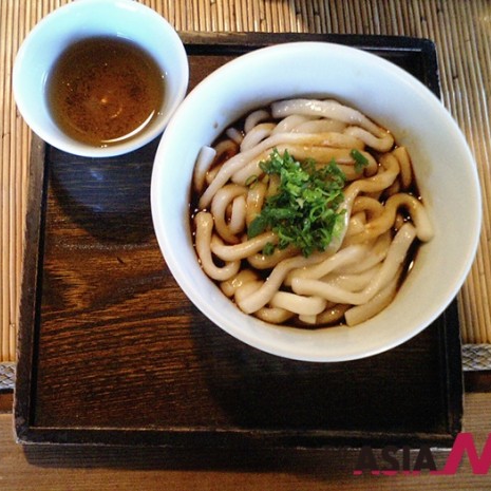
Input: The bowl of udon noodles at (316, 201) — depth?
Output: 39.8 centimetres
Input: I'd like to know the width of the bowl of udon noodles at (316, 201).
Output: 15.7 centimetres
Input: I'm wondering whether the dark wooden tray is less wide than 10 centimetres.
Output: No
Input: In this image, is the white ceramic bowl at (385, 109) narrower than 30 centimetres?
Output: Yes
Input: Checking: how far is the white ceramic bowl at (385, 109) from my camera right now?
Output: 42.1 centimetres
